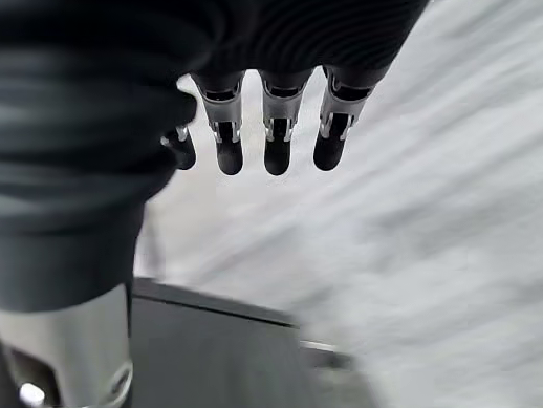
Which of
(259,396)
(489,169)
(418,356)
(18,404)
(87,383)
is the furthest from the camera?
(489,169)

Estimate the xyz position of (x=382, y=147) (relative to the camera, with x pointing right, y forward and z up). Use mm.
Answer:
(244, 767, 124)

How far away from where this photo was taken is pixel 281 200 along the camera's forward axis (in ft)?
2.74

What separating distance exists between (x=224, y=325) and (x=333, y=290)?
16.98 inches

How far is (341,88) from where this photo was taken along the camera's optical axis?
0.13 m

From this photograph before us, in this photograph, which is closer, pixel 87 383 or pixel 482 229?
pixel 87 383

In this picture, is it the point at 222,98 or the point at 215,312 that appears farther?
the point at 215,312

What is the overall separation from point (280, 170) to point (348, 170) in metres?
0.61

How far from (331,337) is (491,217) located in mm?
363

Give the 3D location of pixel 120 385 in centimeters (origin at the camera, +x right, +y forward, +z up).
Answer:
(-3.4, 6.9, -4.1)

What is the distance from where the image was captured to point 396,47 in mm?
98

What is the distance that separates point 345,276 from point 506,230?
28.7 cm

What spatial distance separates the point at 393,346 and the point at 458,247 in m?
0.22

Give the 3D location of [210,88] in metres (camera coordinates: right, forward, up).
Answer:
(-0.022, 0.122, 0.041)

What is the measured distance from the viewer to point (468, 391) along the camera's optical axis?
0.52 meters

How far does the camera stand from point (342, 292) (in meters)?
0.68

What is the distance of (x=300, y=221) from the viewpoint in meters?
0.79

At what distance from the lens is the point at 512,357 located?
1.704ft

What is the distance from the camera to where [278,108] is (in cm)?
15.8

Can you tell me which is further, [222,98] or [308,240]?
[308,240]

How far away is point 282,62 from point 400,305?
0.62m

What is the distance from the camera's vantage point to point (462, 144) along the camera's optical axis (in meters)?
0.69

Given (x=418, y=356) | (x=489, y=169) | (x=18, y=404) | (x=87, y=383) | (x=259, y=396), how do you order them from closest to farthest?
(x=87, y=383) < (x=18, y=404) < (x=259, y=396) < (x=418, y=356) < (x=489, y=169)
